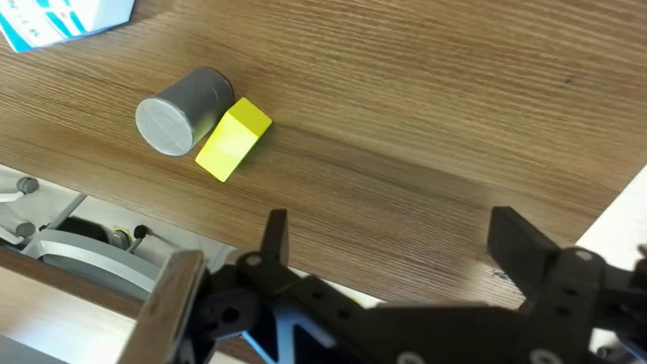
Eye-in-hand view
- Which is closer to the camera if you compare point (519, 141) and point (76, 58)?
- Point (519, 141)
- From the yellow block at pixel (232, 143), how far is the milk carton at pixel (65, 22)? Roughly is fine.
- About 131mm
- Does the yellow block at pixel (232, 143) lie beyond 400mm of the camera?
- No
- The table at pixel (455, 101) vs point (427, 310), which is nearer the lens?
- Point (427, 310)
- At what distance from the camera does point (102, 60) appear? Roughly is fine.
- About 302mm
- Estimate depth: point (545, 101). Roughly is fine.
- About 227mm
